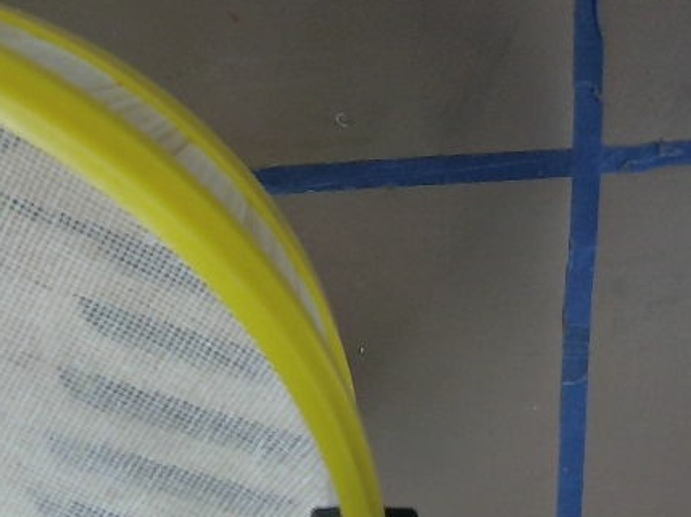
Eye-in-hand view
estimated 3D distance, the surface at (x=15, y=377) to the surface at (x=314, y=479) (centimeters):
6.6
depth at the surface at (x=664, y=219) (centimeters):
27.4
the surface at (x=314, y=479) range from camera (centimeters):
15.5
